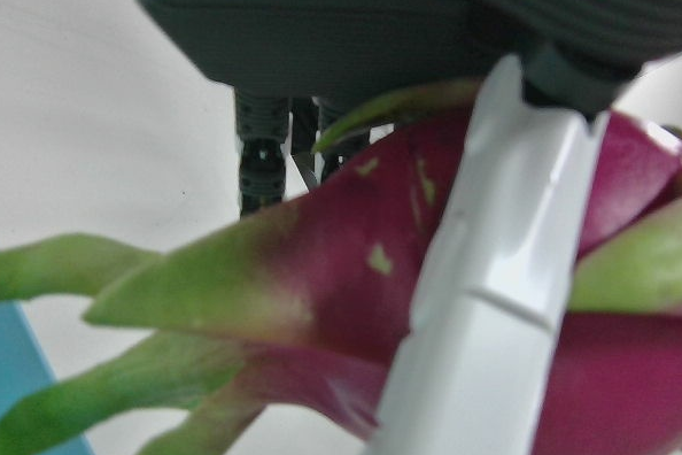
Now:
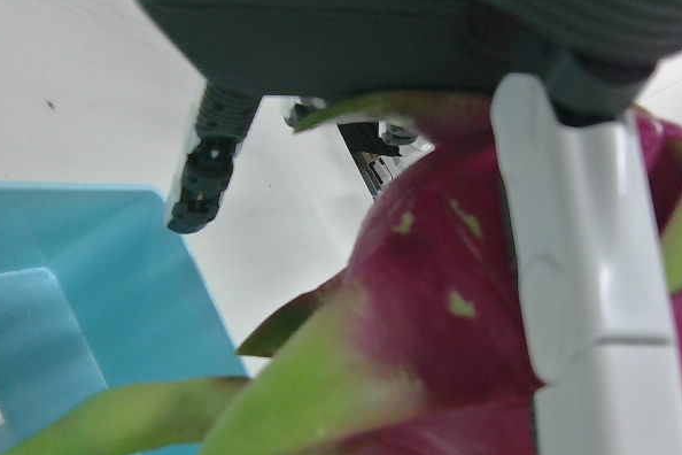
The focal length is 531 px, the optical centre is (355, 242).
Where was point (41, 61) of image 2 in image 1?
out of view
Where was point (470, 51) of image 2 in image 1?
on the gripper
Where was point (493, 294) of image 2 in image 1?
moved
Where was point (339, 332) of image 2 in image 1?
moved
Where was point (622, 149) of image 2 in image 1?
moved
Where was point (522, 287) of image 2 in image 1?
moved
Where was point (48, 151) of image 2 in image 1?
out of view
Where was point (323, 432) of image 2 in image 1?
moved
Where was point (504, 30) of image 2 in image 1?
on the gripper
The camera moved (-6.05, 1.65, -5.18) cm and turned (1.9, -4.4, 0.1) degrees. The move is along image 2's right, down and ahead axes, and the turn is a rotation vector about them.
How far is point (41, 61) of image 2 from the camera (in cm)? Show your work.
Same point in image 1: out of view, so can't triangulate
Estimated depth: about 47.0 cm
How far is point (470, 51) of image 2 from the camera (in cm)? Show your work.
Same point in image 1: it moves with the camera, so can't triangulate
Estimated depth: about 8.7 cm
